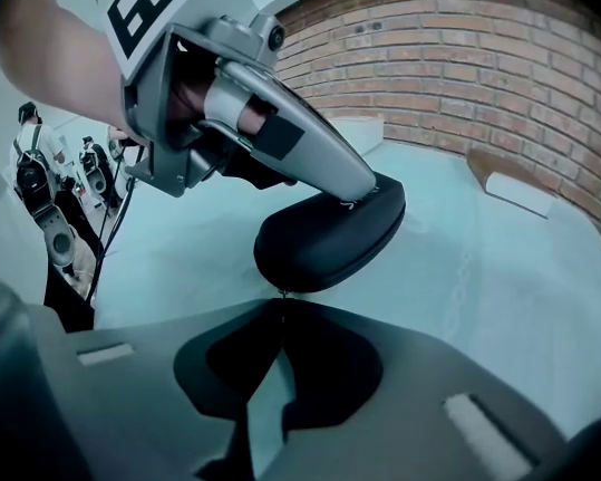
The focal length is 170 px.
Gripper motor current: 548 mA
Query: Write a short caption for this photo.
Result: A hand-worn gripper reaches down to a black case on a pale tabletop.
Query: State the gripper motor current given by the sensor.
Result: 548 mA
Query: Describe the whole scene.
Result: A dark, rounded case is on a pale blue-green surface, with a gripper finger worn on a person's hand reaching over it. A brick wall runs behind the surface, and people with backpack-like gear stand at the left. The dark and grey parts of a gripper fill the bottom of the view.
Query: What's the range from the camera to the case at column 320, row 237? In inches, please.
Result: ~3.9 inches.
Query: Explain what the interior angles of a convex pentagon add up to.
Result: The interior angles of a convex pentagon add up to 540 degrees.
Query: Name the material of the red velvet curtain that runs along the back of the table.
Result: It's a brick wall, not a curtain.
